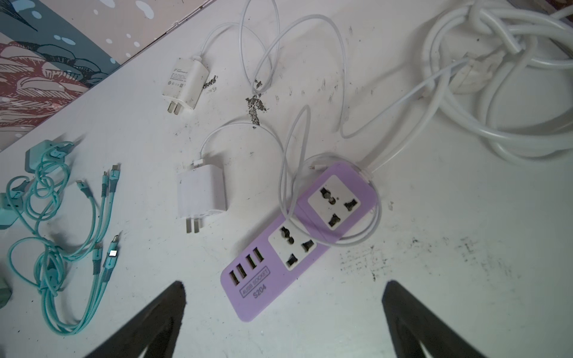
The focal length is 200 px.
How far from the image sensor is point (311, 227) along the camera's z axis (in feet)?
0.581

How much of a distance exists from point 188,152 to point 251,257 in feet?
0.553

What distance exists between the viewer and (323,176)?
18.4cm

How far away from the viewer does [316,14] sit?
268 millimetres

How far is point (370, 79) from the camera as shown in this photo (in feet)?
0.742

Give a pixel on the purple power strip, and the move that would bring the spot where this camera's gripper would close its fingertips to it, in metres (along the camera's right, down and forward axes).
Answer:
(297, 245), offset (0.012, 0.007, 0.083)

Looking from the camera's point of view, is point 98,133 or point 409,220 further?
point 98,133

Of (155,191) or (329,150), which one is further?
(155,191)

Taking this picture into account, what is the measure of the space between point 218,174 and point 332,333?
191mm

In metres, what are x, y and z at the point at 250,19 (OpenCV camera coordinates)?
(-0.053, -0.220, 0.302)

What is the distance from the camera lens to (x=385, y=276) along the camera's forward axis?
0.181m

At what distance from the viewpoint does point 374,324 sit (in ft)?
0.574

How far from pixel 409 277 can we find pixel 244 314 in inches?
5.84

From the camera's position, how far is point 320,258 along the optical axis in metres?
0.200

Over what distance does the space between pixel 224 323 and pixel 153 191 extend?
18.6 cm

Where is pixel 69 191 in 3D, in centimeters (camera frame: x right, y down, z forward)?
(-35.2, 2.4, 32.7)

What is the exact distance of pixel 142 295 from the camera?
0.246m

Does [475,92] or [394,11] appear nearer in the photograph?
[475,92]

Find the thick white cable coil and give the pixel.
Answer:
[496, 93]
